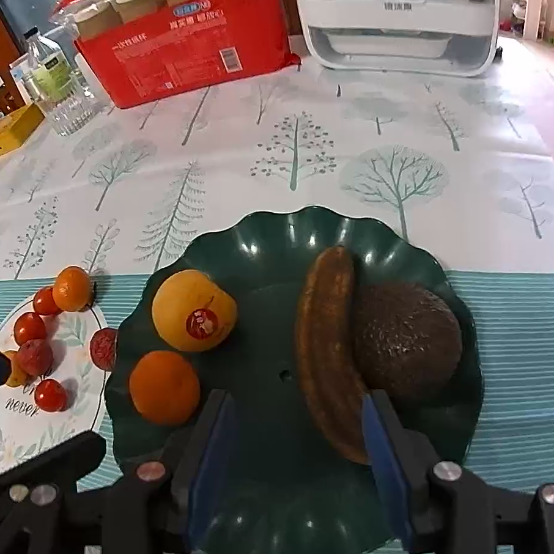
### Which way, left or right in the camera view, would the avocado near <406, 343> need to slide to close the horizontal gap with the yellow stickered fruit near <192, 311>?
Left

### If a robot misplaced the yellow stickered fruit near <192, 311> onto the browned banana near <327, 353>'s location, which direction in the image fixes it, right or left?
Left

